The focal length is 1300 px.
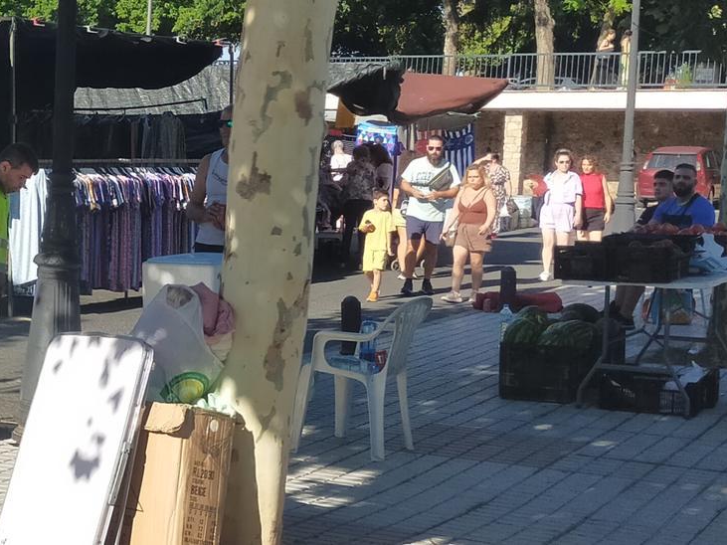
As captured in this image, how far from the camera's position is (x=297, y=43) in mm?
4792

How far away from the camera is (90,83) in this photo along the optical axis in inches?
589

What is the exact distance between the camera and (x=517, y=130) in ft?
130

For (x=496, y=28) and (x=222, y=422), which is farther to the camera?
(x=496, y=28)

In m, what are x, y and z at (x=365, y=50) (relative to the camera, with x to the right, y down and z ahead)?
(0.08, -8.43, 49.44)

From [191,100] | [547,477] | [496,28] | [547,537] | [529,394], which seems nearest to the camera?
[547,537]

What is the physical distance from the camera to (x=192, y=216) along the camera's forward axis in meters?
9.27

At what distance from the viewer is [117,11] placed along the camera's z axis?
177ft

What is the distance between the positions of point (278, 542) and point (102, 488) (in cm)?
75

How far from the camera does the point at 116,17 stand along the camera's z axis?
179 feet

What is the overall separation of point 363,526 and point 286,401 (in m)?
1.23

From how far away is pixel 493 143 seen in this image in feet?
135

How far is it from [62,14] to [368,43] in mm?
42108

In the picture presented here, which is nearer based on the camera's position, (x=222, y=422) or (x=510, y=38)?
(x=222, y=422)

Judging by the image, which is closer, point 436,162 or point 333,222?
point 436,162

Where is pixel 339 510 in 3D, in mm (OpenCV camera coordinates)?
(-115, 1148, 6283)

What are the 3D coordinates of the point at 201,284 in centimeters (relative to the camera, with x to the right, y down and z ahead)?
(-64, 5, 518)

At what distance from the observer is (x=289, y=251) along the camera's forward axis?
16.1 ft

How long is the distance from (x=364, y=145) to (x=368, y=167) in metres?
0.68

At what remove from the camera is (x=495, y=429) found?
8233 mm

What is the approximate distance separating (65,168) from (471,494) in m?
3.11

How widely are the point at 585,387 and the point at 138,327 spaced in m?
4.47

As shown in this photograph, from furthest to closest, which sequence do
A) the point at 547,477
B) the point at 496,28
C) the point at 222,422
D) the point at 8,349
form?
the point at 496,28
the point at 8,349
the point at 547,477
the point at 222,422
